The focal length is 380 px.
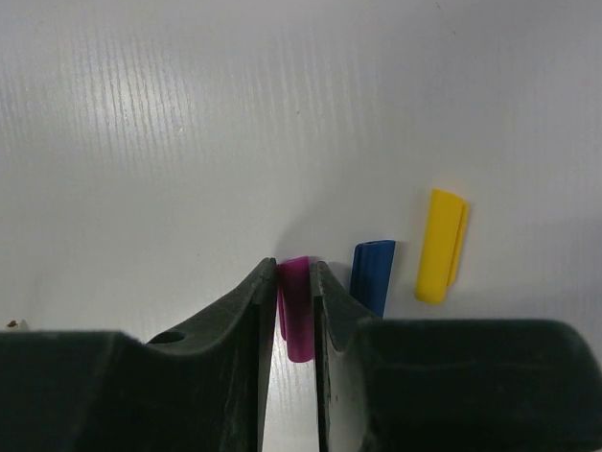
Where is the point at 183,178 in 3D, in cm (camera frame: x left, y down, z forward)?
(4.8, -1.9, 15.6)

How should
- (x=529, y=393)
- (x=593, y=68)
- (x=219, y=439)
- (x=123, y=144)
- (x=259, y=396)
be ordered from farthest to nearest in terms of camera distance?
1. (x=123, y=144)
2. (x=593, y=68)
3. (x=259, y=396)
4. (x=219, y=439)
5. (x=529, y=393)

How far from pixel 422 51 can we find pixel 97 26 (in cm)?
12.9

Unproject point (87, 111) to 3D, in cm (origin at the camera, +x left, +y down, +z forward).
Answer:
(9.0, -4.8, 15.8)

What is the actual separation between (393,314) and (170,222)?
99 mm

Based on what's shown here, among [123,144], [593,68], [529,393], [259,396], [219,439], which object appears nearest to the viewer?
[529,393]

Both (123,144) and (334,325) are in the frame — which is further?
(123,144)

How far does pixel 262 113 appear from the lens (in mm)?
147

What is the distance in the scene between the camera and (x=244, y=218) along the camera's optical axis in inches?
6.05

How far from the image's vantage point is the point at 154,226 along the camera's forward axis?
16.1cm

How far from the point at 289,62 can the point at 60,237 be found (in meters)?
0.12

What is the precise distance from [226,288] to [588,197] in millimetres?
142

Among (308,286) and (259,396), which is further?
(308,286)

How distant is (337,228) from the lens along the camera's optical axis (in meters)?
0.15

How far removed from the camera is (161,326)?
0.17 m

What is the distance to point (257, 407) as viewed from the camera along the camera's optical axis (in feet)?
0.31

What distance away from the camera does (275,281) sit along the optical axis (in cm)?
13.8

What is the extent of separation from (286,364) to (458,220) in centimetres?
9.1

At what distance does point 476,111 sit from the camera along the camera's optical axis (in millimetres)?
134

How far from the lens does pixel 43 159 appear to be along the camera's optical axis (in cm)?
16.4

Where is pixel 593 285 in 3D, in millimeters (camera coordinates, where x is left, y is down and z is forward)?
(-108, 22, 136)

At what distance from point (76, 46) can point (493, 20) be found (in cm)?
16.2

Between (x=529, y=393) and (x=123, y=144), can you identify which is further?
(x=123, y=144)
